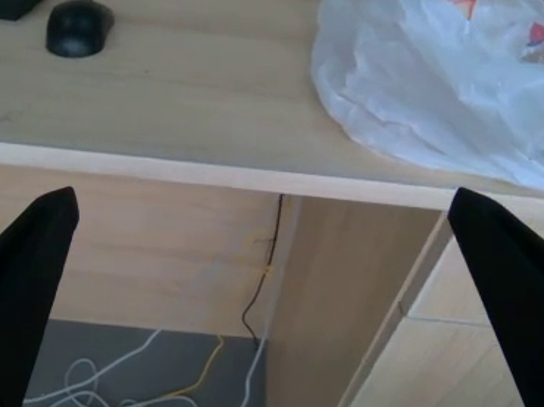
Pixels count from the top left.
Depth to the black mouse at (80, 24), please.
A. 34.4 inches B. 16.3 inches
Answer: B.
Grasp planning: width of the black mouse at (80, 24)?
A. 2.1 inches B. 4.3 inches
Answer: A.
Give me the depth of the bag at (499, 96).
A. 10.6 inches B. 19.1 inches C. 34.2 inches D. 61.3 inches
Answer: A.
